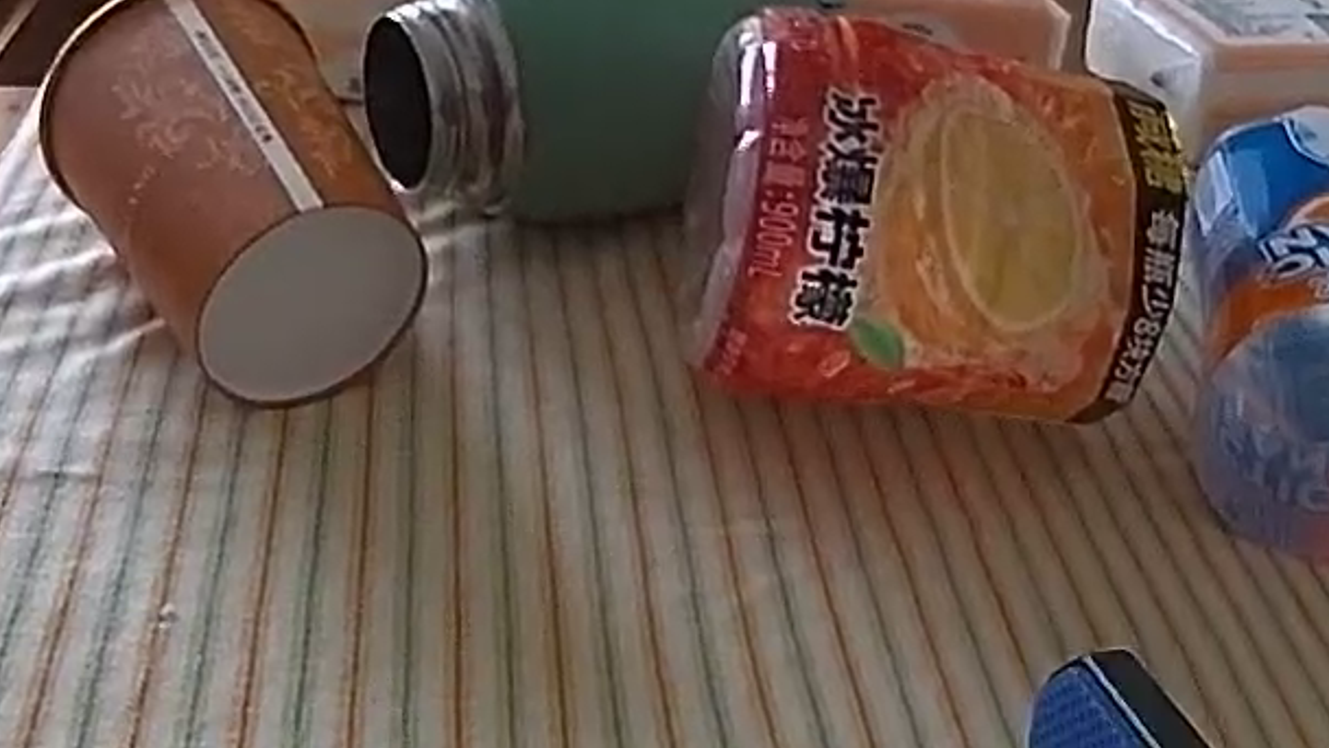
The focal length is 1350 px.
Scanning the photo bottom row first and moving up, which gets encountered later, the green flask or the orange juice bottle @ (932, 226)? Answer: the green flask
Asked which side of the green flask the orange paper cup is on, which answer would be the truth, right or left? Answer: left
Suppose someone pokes the orange paper cup so it slides right in the picture; does it go away from the centre or toward the centre of the frame? Answer: toward the centre
If you spun the picture half a turn, which of the green flask or the orange juice bottle @ (932, 226) would sit lower in the frame? Answer: the green flask
If the orange juice bottle @ (932, 226) were dragged vertically to the bottom of the photo, would the bottom-left quarter contain it? Answer: no
Suppose the picture is mirrored top-to-bottom. Is the orange juice bottle @ (932, 226) then to the right or left of the green flask? Answer: right
